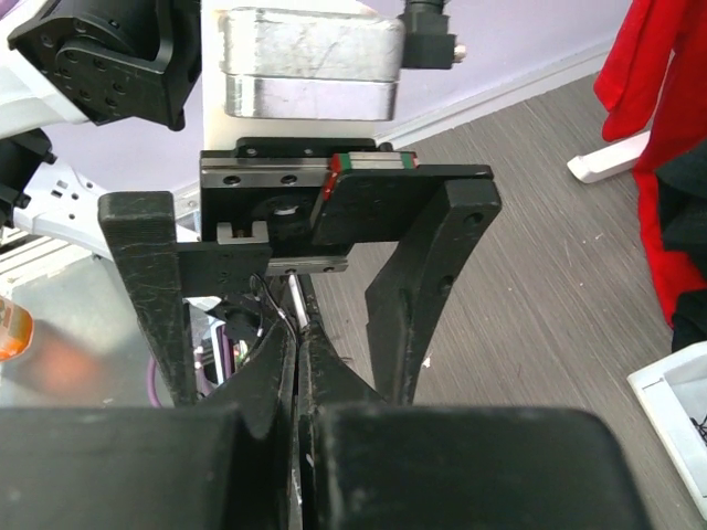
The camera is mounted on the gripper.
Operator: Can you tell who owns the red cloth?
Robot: No, I can't tell that from a photo.
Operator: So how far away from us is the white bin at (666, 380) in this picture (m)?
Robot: 0.447m
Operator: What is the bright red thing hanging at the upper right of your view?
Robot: It's a piece of red fabric, possibly a garment.
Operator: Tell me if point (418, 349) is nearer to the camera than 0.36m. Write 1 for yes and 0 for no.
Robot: 1
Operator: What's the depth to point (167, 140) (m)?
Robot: 0.681m
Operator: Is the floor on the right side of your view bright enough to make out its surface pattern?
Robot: Yes, it's lit well enough to see the streaky grain on the floor.
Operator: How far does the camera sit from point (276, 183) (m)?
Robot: 0.165m
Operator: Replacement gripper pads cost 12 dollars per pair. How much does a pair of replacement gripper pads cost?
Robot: 12 dollars
